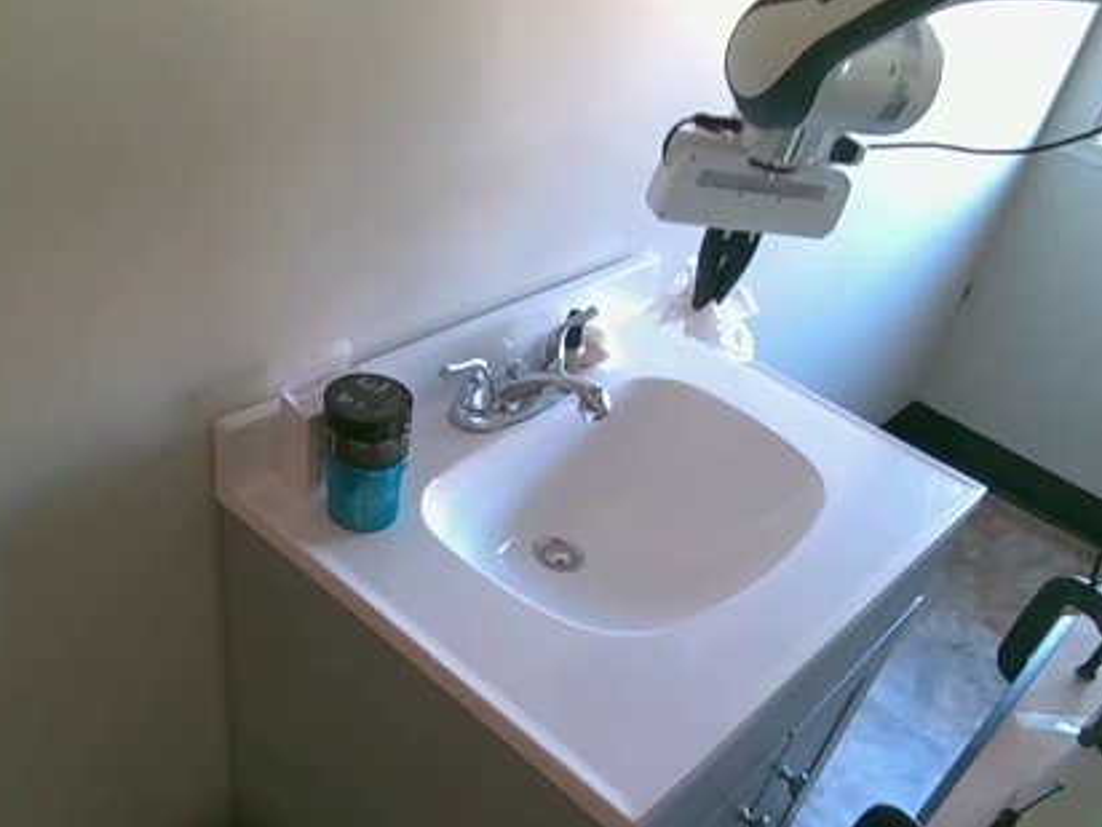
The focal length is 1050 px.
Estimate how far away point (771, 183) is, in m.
0.97
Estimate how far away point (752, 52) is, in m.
0.77
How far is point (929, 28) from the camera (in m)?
0.80
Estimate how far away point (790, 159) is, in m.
0.92
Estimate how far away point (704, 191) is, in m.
0.95
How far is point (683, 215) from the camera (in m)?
0.96
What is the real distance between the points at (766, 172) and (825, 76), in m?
0.18
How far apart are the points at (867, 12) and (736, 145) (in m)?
0.23
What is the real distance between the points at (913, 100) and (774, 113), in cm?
11.9
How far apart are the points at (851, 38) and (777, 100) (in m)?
0.07
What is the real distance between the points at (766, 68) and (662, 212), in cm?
19.6
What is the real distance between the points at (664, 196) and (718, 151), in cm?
5.9
